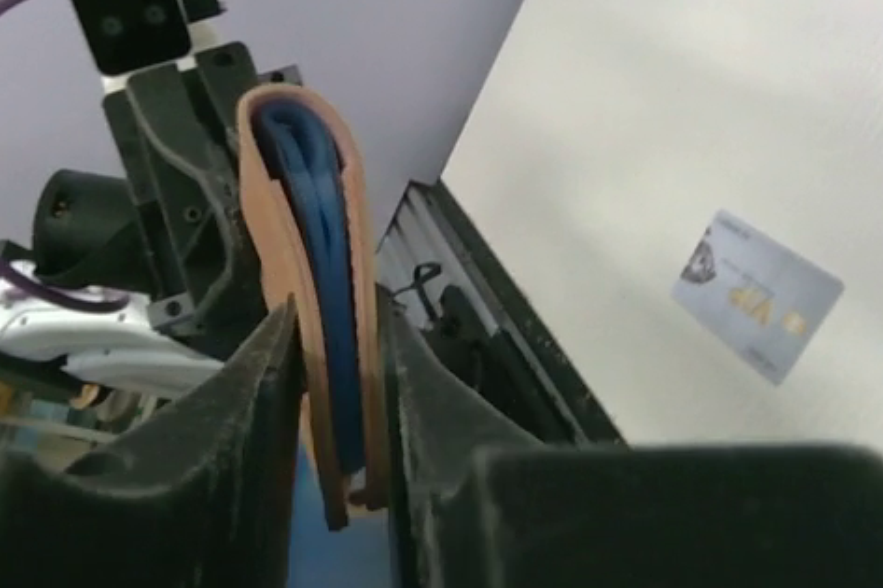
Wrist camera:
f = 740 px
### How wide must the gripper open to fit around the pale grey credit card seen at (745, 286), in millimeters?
About 52 mm.

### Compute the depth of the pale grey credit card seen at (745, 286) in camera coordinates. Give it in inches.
About 14 in.

